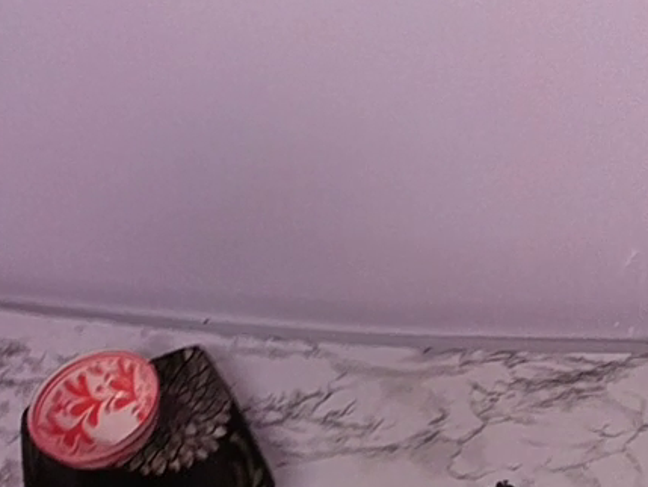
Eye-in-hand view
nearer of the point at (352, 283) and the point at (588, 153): the point at (588, 153)
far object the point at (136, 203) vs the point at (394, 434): the point at (136, 203)
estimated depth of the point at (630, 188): 39.3 centimeters
